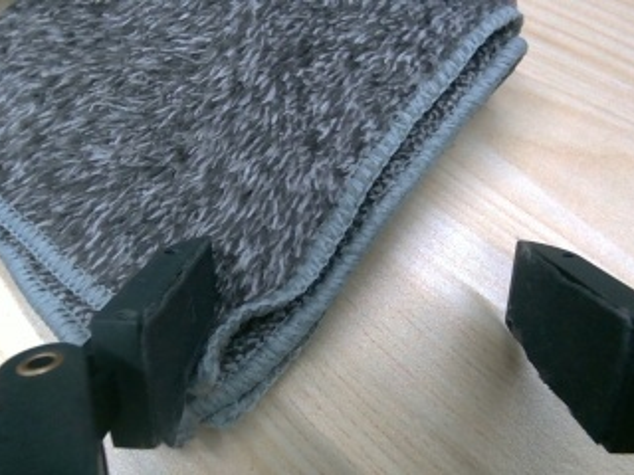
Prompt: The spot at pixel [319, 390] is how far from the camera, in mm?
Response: 101

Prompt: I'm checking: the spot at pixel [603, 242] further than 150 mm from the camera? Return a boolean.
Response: false

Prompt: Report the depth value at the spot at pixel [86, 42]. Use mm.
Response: 135

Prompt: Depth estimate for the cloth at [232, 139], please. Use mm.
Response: 117

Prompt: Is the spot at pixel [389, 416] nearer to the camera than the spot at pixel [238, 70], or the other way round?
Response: spot at pixel [389, 416]

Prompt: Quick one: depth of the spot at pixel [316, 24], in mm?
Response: 126

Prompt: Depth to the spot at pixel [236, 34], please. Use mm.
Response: 129

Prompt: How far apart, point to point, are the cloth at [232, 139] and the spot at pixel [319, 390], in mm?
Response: 69

